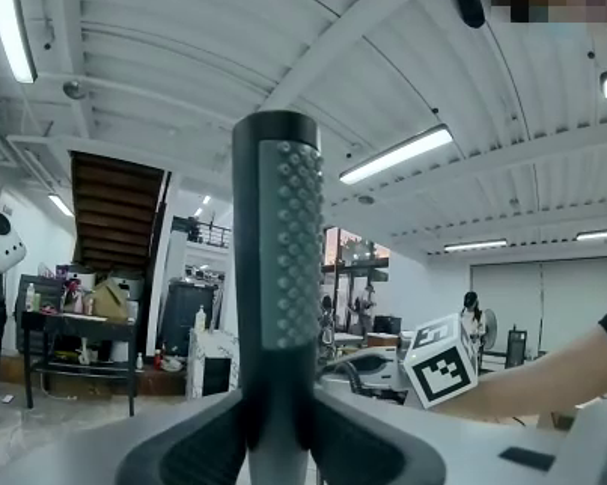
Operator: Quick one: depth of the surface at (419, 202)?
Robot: 329.3cm.
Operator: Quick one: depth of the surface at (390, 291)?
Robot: 611.1cm.
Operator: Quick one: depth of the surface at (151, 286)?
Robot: 218.2cm.
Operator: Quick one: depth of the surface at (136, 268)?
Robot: 332.6cm.
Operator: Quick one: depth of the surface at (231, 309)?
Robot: 240.0cm.
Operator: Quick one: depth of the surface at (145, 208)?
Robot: 287.8cm.
